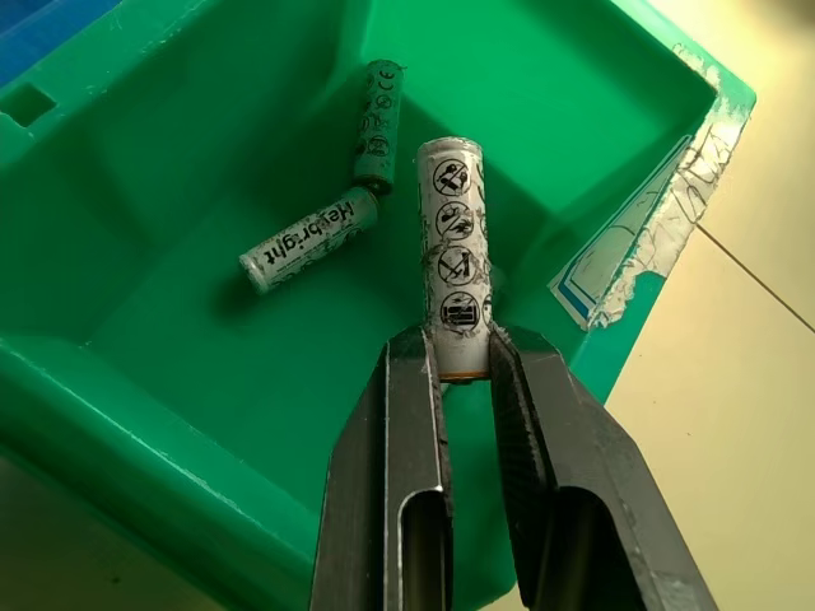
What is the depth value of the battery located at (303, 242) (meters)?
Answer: approx. 0.162m
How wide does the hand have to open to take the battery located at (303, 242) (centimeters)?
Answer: approx. 1.4cm
